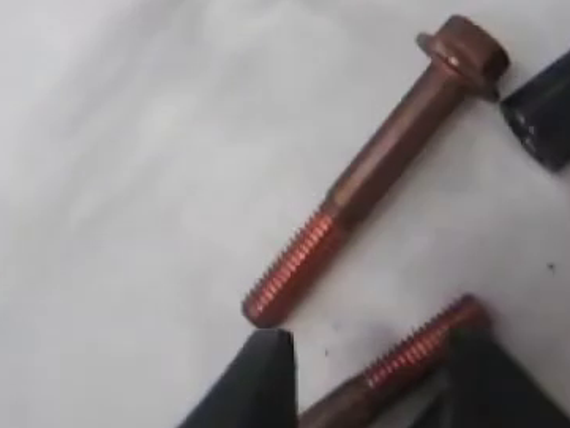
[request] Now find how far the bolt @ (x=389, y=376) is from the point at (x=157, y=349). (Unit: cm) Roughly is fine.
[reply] approx. 5 cm
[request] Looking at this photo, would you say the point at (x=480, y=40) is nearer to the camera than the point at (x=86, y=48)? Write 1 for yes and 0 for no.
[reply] 1
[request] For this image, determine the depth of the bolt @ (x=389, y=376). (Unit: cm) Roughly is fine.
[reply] approx. 15 cm
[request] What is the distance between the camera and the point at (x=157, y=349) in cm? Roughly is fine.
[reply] approx. 17 cm
